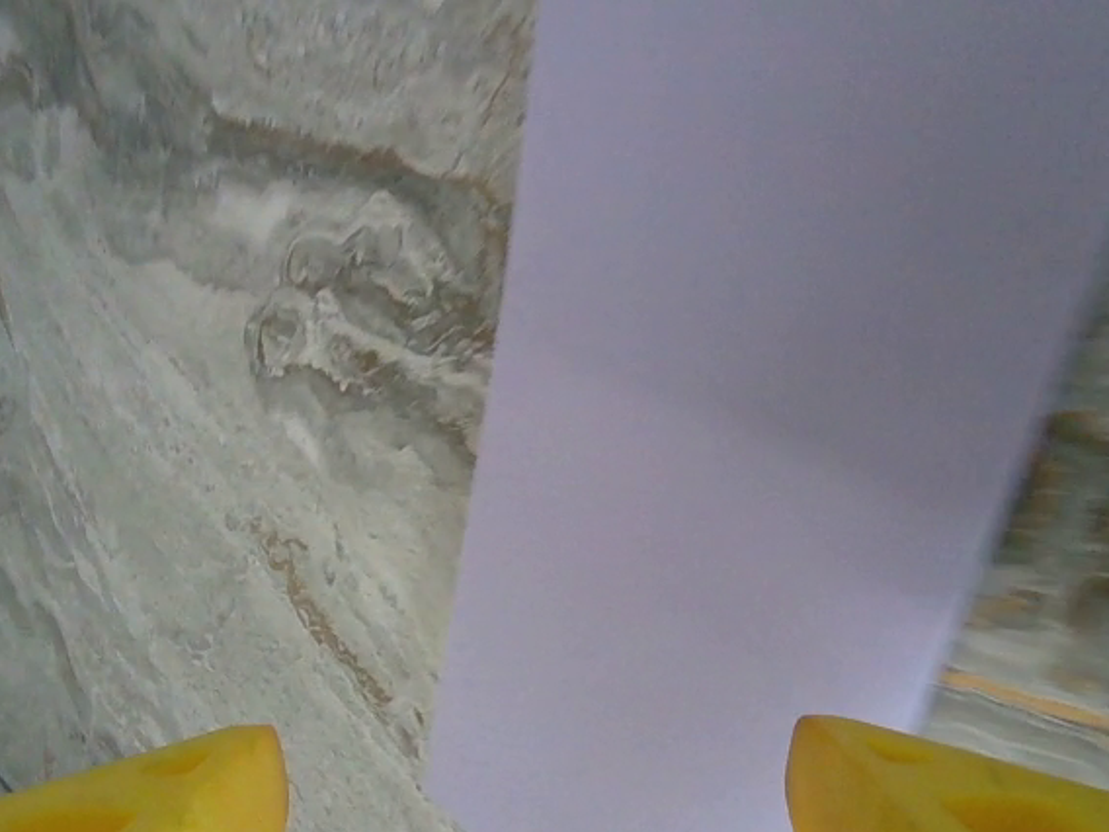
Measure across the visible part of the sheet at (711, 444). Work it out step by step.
True size ≈ 10.1 cm
Endpoints: (487, 411), (1014, 490)
Size in pixels = √((1014 - 487)² + (490 - 411)²) = 533 px
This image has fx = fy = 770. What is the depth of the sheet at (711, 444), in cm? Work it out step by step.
Depth = focal length · true size / size in pixels = 770 · 10.1 / 533 = 14.6 cm
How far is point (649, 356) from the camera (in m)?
0.145
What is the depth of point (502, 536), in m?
0.174
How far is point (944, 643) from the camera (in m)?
0.122
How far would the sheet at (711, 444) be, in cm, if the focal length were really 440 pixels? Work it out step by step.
Depth = focal length · true size / size in pixels = 440 · 10.1 / 533 = 8.3 cm
